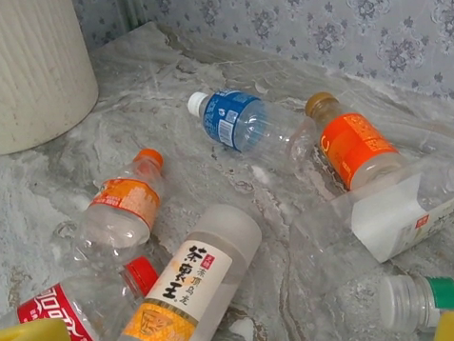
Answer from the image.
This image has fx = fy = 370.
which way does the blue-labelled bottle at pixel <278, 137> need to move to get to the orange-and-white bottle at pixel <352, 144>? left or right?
right
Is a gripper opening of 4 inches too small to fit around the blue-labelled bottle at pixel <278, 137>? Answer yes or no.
no
